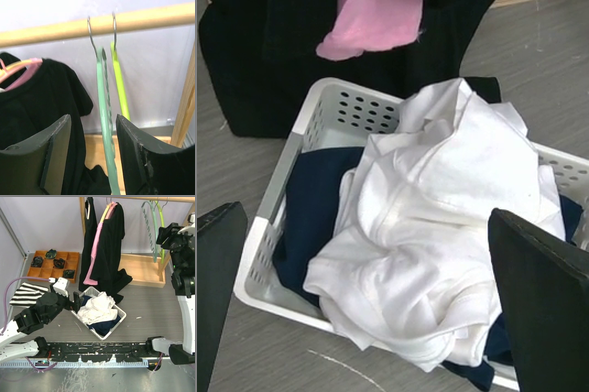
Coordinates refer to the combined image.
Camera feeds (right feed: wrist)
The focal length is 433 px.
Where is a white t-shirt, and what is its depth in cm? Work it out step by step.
Position in the image: (438, 220)
Edges: (360, 348), (516, 112)
Span in pixels = sqrt((516 - 360)^2 + (348 - 112)^2) = 283 px
Actual span ≈ 21.8 cm
Distance = focal length * actual span / span in pixels = 433 * 21.8 / 283 = 33.4 cm
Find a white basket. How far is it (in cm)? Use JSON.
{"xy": [267, 231], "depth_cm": 34.9}
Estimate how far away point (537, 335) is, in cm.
10.6
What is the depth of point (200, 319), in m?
0.112
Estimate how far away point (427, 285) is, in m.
0.292
